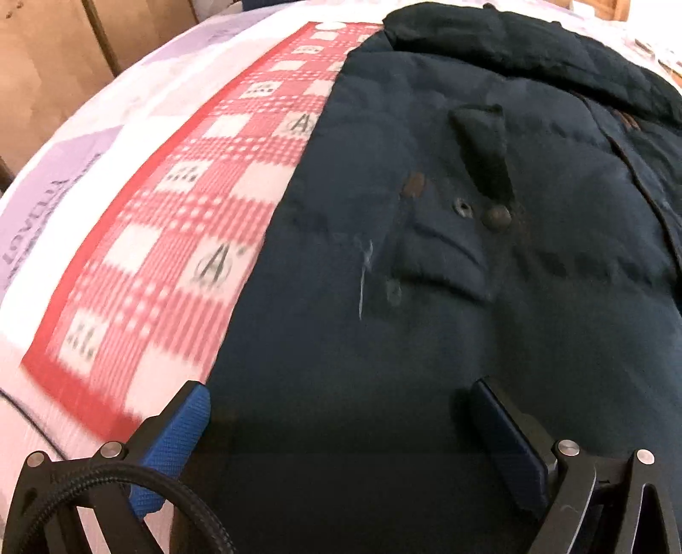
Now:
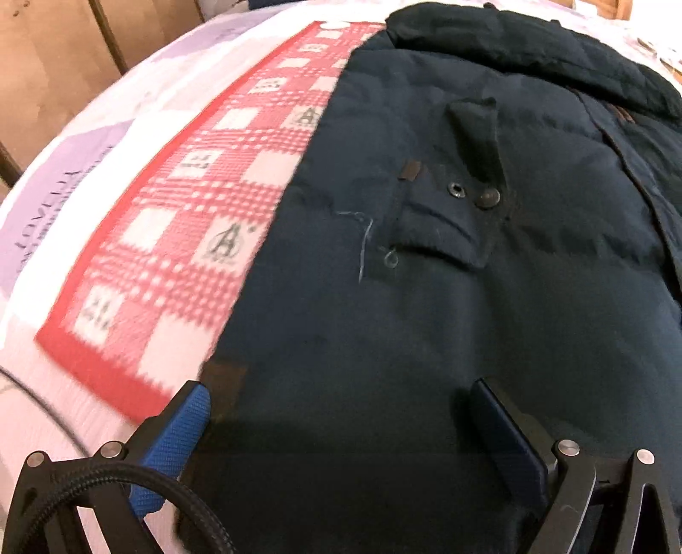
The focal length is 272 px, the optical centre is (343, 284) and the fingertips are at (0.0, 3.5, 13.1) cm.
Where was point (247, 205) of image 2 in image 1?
[237, 224]
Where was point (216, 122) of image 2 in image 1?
[206, 129]
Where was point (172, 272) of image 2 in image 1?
[157, 298]
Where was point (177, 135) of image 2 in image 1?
[164, 144]
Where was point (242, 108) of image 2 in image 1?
[233, 114]
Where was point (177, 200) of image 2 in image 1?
[162, 216]
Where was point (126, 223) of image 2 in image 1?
[110, 241]
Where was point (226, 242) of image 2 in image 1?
[213, 266]
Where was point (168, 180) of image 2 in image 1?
[154, 193]
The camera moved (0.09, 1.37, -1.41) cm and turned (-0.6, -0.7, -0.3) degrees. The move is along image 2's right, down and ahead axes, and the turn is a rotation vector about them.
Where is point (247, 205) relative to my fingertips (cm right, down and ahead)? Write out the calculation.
Match in image 1: (237, 224)
Lens distortion: too large to triangulate
Estimated depth: about 16.5 cm
Right of the camera: about -6.2 cm
Down from the camera: about -5.2 cm
Offset = (right, down, depth) - fingertips = (-6.2, -5.2, 16.5) - (0.0, 3.5, 13.1) = (-6.2, -8.7, 3.4) cm
Between the fingers? no
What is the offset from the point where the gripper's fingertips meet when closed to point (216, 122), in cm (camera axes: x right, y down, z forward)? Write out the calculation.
Match in image 1: (206, 129)
Lens distortion: too large to triangulate
Estimated depth: about 21.1 cm
Right of the camera: about -12.4 cm
Down from the camera: about -15.9 cm
Offset = (right, down, depth) - fingertips = (-12.4, -15.9, 21.1) - (0.0, 3.5, 13.1) = (-12.4, -19.4, 8.0) cm
Between the fingers? no
